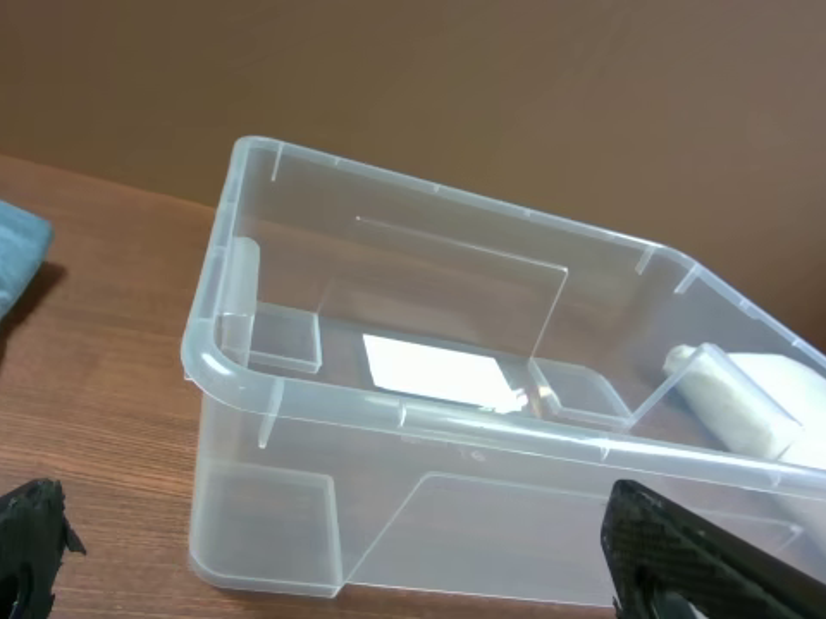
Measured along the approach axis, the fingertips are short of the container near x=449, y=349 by 347 millimeters.
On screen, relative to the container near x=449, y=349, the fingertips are lower.
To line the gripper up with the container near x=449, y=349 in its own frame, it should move 94 millimeters right and 170 millimeters down.
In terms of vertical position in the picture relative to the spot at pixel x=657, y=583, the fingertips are further up.
